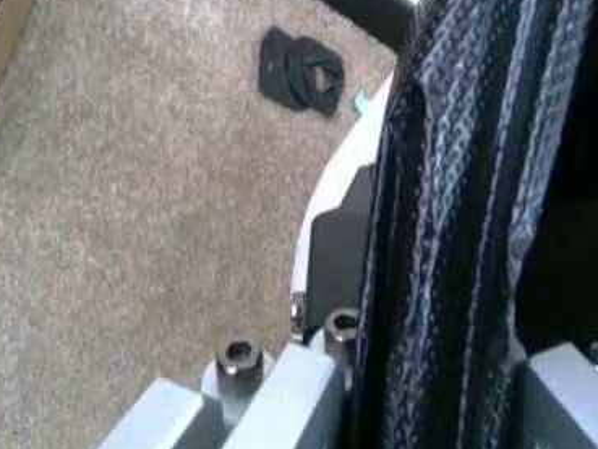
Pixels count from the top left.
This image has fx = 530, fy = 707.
Question: How far away from the viewer does the bag at (464,229) sit? No need to be exact. Tell me briefly.
Answer: The camera is separated from the bag at (464,229) by 73mm.

Question: Which lies at a shorter distance from the camera: pixel (501,331) or pixel (245,245)? Answer in a sentence.
Answer: Of pixel (501,331) and pixel (245,245), the camera is closer to pixel (501,331).

Question: the depth at pixel (72,120)? No need to be exact. Tell me briefly.
Answer: The camera sees pixel (72,120) at a depth of 396mm.

Question: Would you say pixel (193,148) sits under 220mm away from the camera? Return a boolean.
Answer: False

Question: What depth would a depth sensor at the camera report for pixel (200,307)? No need to be exact. Tell me briefly.
Answer: Judging by eye, pixel (200,307) is 405mm from the camera.

